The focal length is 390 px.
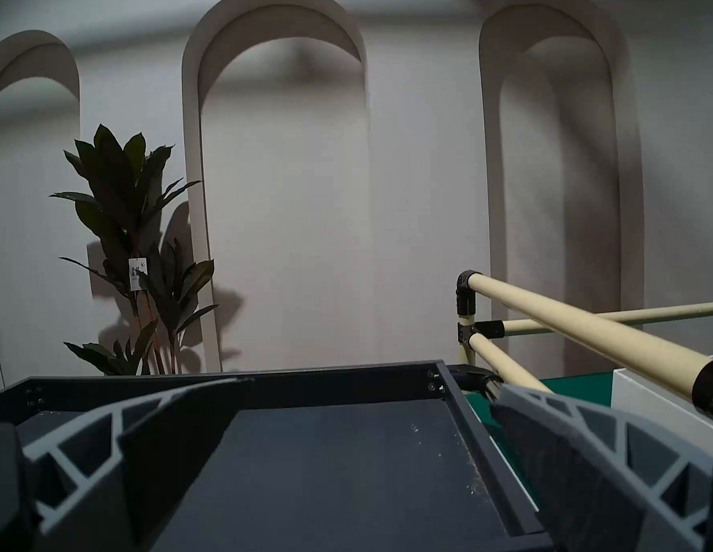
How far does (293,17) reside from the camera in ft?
5.849

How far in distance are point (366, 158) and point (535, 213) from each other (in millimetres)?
892

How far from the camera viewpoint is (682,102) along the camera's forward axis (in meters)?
1.696

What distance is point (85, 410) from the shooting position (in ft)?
1.856

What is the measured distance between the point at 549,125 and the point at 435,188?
2.500 ft

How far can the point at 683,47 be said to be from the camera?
5.488ft

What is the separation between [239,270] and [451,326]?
1042mm

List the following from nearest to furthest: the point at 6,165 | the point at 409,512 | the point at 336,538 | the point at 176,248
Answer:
the point at 336,538 < the point at 409,512 < the point at 176,248 < the point at 6,165

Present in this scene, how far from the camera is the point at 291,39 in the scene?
5.886ft

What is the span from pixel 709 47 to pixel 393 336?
2.345 metres

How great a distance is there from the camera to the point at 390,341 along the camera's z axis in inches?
68.80

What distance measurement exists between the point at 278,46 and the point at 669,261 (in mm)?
2196

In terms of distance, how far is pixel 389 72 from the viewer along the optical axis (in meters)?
1.645

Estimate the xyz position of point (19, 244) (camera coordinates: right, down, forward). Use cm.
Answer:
(-176.4, -16.4, 183.7)

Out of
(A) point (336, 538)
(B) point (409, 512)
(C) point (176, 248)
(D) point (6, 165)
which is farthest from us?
(D) point (6, 165)

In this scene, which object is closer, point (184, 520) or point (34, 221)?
point (184, 520)

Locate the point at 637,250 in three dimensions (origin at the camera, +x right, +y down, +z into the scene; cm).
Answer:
(139.5, -12.6, 179.3)

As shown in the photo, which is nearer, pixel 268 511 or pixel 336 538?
pixel 336 538

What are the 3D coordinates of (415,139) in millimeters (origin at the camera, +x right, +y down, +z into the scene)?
(255, -594, 1672)

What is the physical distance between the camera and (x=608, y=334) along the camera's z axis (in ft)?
0.876

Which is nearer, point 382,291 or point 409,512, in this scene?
point 409,512

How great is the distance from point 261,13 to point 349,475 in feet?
6.810

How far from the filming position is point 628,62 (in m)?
1.699
